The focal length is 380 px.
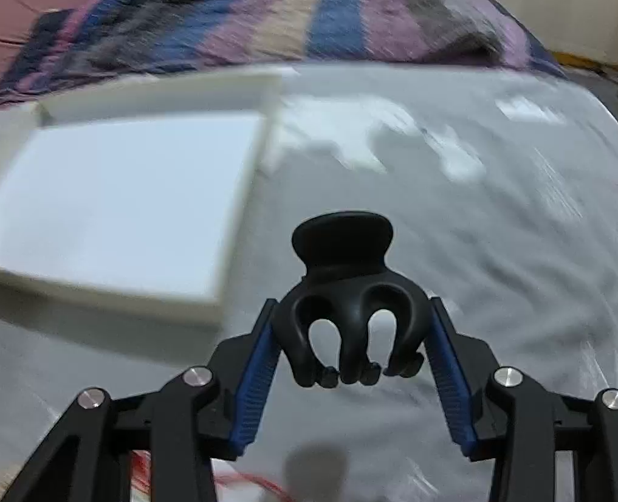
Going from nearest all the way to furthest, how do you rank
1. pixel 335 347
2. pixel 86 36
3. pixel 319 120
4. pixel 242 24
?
pixel 335 347, pixel 319 120, pixel 242 24, pixel 86 36

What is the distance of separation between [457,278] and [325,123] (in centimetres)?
18.4

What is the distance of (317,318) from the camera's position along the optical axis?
0.117m

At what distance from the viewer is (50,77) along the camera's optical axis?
1.034 m

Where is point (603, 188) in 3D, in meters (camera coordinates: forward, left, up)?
(0.254, -0.260, 0.049)

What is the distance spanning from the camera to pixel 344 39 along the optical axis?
0.881 metres

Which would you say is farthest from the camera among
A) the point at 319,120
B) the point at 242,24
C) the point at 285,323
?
the point at 242,24

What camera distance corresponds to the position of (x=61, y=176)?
1.027ft

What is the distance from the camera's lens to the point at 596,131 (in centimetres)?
30.2

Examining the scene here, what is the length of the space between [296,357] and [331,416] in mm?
101

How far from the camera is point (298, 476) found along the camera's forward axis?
0.166 metres

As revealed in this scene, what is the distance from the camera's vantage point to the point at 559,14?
1619 mm

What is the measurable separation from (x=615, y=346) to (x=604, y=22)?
2719 millimetres

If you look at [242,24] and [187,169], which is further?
[242,24]

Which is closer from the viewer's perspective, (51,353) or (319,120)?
(51,353)

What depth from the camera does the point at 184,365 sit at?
0.205 meters

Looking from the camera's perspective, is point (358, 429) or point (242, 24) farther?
point (242, 24)

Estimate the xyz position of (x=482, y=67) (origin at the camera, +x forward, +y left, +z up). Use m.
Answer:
(0.845, -0.465, 0.493)

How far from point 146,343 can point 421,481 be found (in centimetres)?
17.5

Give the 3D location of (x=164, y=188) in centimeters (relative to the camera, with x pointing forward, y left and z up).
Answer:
(29.1, 12.1, 4.9)

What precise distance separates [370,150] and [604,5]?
2.628m

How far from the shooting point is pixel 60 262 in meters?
0.253

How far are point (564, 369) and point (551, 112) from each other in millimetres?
285
